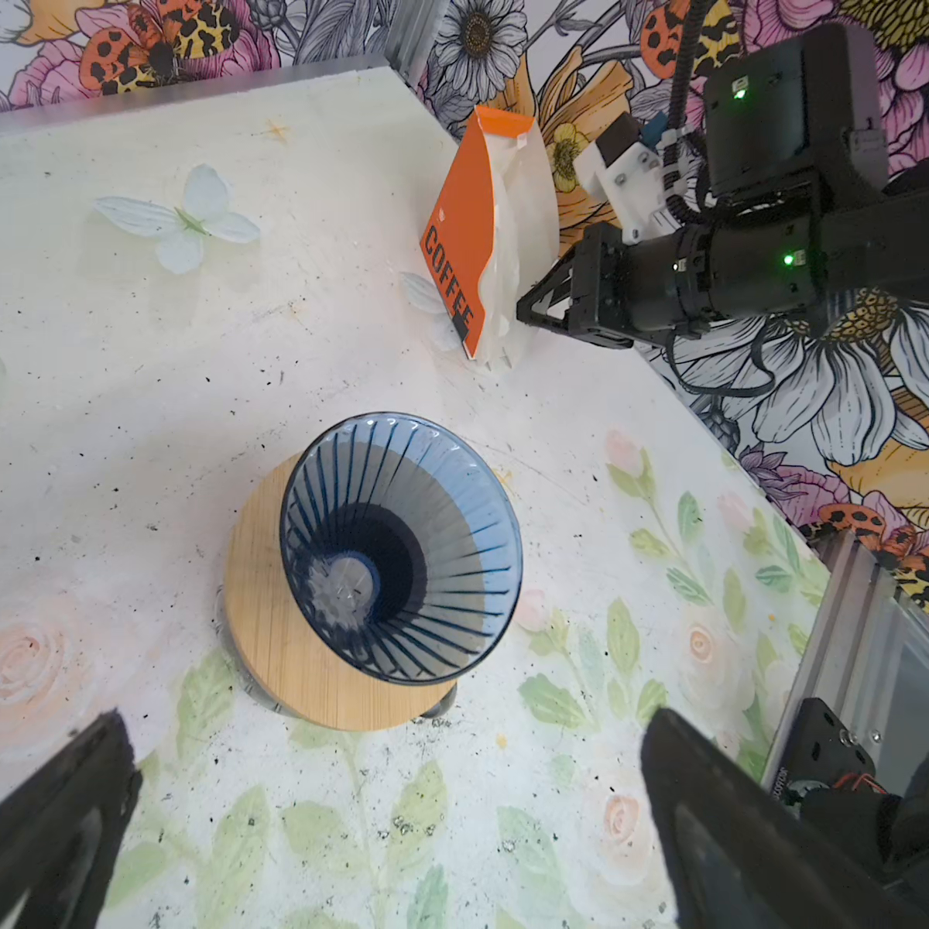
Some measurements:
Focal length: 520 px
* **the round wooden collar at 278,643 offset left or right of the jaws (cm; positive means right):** -4.3
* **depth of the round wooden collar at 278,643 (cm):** 21.0
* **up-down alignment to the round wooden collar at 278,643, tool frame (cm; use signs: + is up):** -7.2
